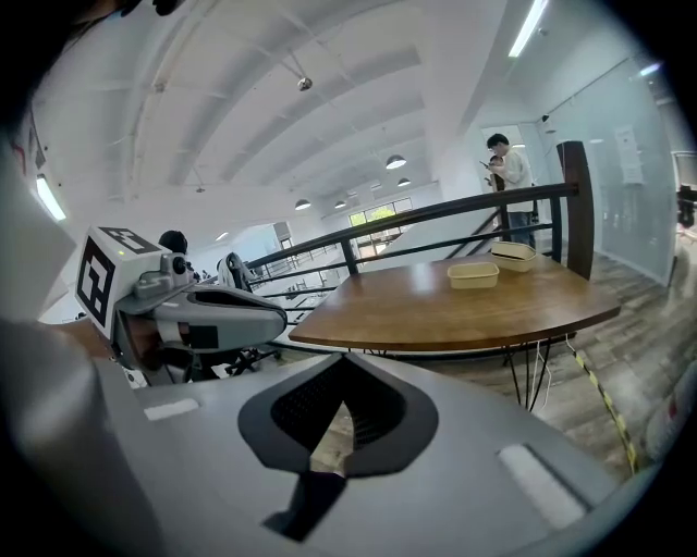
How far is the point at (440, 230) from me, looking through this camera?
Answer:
approx. 214.0 centimeters
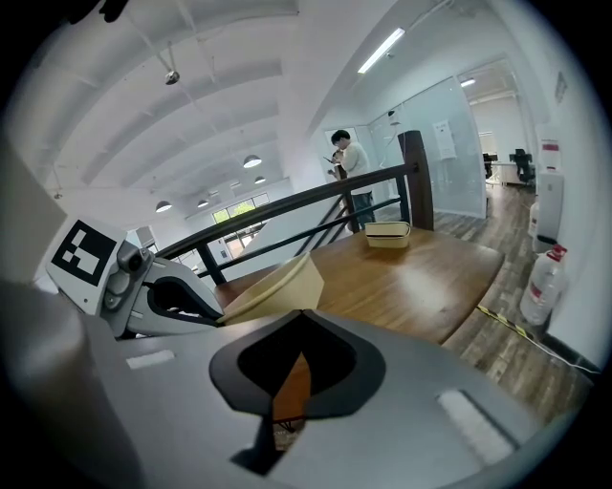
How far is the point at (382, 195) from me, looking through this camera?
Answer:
approx. 328.4 centimeters
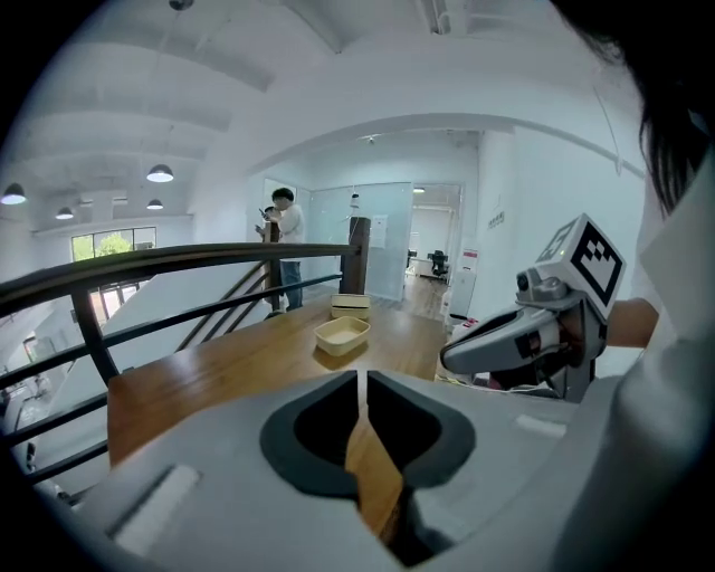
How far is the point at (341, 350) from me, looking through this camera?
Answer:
approx. 43.5 centimeters
